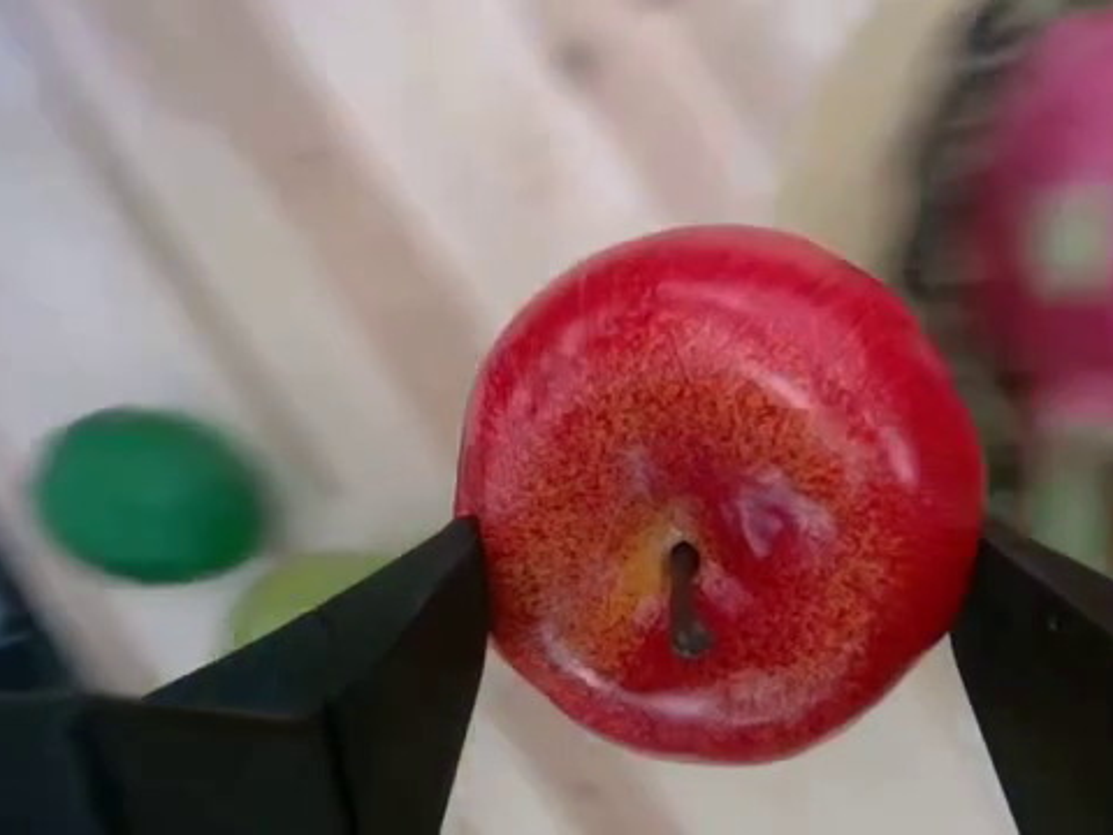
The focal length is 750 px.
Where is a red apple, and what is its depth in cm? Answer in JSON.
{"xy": [719, 485], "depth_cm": 8.8}
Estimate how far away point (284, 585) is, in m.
0.26
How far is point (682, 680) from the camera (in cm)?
9.3
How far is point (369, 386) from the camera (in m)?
0.31
